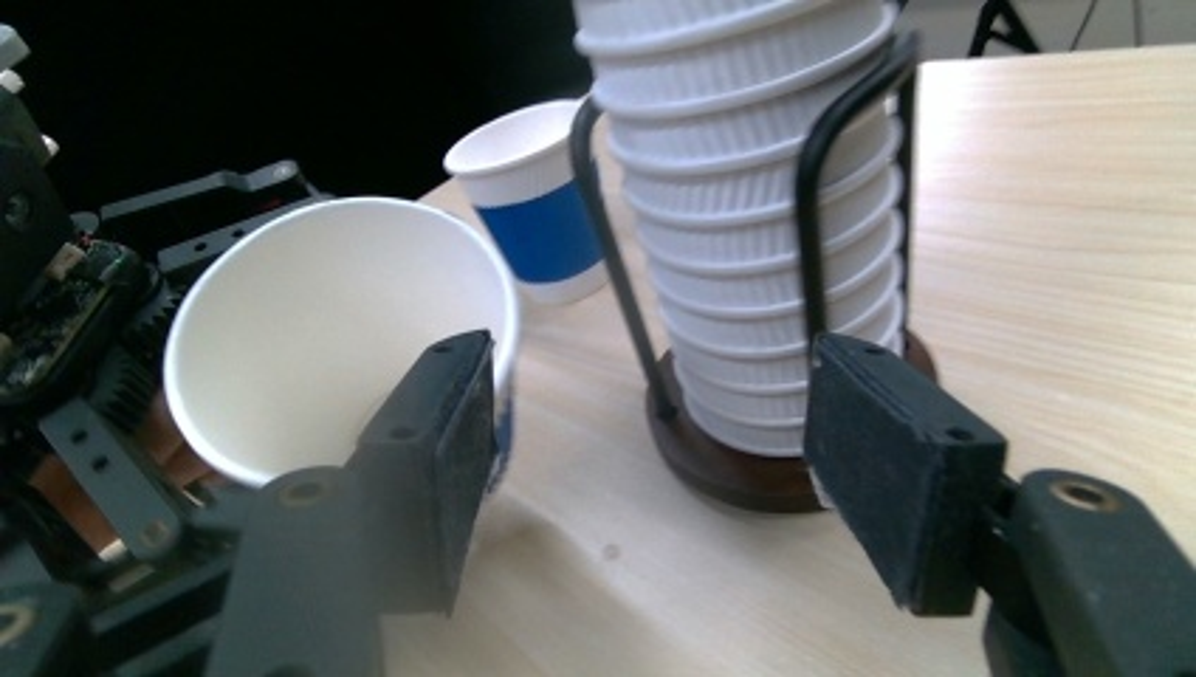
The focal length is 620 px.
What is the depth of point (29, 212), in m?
0.149
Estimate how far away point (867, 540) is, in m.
0.090
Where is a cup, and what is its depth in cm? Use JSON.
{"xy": [509, 162], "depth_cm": 28.6}
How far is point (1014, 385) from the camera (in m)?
0.216
